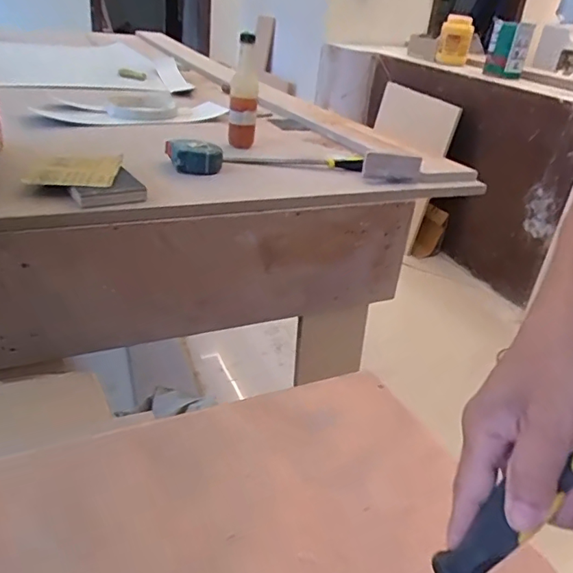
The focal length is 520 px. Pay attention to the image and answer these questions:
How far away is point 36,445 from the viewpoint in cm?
51.5

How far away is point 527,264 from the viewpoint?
2230 millimetres

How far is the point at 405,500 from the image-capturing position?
0.513 metres

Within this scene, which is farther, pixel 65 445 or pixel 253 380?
pixel 253 380

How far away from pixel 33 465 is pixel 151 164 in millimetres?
528

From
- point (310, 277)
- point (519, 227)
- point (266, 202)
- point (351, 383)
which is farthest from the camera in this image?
point (519, 227)

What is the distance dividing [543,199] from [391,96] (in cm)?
103.2

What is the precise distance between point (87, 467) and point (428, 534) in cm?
32.6

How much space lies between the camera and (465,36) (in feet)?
8.325

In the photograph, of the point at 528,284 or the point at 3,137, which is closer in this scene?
the point at 3,137

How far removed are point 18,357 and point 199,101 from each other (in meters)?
0.873

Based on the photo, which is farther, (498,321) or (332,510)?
(498,321)

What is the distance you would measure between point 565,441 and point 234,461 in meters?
0.358

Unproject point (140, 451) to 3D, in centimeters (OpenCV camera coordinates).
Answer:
(-14.7, 16.7, 52.6)

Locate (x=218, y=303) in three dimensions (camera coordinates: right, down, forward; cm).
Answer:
(-11.1, 2.8, 85.6)

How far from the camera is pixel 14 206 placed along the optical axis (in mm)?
669

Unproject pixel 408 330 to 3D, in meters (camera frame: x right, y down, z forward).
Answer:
(0.536, 0.195, 2.292)

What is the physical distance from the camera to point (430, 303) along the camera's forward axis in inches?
92.12

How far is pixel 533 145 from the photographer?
82.99 inches

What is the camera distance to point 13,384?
2.020 ft

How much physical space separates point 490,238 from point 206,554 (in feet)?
7.241

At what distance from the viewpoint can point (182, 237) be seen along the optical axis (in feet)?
2.468

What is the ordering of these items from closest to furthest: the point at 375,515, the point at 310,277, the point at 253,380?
the point at 375,515
the point at 310,277
the point at 253,380
